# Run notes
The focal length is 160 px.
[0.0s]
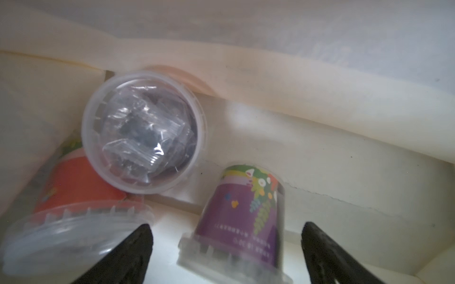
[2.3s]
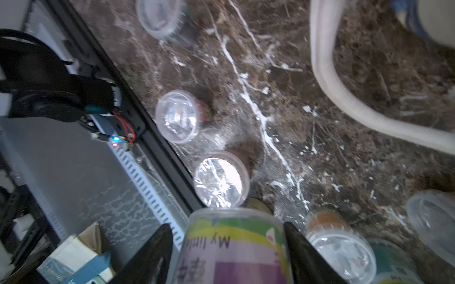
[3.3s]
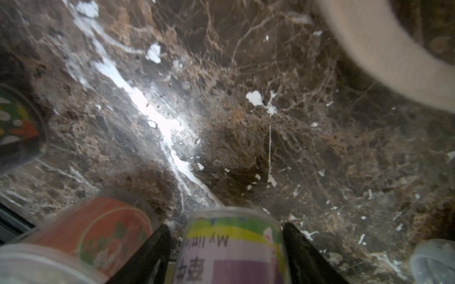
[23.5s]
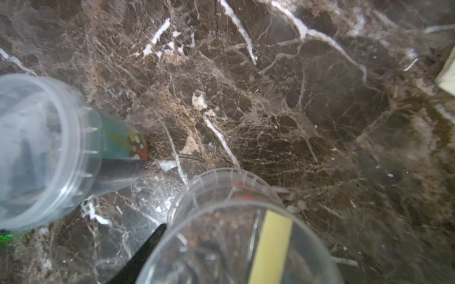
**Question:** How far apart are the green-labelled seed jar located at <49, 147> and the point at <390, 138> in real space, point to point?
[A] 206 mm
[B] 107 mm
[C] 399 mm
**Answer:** A

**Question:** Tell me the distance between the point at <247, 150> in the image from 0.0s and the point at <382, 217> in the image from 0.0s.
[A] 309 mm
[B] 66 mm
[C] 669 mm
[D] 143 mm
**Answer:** D

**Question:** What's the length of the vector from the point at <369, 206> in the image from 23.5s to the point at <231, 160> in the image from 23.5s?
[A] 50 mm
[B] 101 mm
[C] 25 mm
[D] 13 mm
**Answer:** B

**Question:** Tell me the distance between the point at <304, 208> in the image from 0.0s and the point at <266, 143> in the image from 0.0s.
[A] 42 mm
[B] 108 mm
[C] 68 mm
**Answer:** C

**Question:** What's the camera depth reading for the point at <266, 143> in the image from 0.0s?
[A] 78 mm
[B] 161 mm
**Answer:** B

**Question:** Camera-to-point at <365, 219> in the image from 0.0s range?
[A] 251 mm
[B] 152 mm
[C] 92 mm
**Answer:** B

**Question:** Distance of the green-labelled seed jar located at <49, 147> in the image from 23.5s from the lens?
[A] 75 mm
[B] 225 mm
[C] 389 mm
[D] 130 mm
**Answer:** A

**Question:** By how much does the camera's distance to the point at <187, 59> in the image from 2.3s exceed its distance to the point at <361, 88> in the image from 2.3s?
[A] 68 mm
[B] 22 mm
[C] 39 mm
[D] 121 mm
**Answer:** A

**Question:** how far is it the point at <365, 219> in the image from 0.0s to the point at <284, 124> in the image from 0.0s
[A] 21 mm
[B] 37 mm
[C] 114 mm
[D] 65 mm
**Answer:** C

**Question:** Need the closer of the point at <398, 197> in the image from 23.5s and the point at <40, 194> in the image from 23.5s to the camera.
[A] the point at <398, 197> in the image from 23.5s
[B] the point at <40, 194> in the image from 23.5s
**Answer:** B

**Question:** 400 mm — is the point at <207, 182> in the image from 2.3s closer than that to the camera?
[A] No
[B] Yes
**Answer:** B

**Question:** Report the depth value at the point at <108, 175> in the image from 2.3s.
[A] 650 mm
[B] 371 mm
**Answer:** B

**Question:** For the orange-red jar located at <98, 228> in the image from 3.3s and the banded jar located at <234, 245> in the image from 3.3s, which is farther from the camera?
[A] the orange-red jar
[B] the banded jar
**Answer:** A

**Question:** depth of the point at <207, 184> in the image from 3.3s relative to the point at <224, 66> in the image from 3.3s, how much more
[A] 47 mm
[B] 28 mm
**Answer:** B

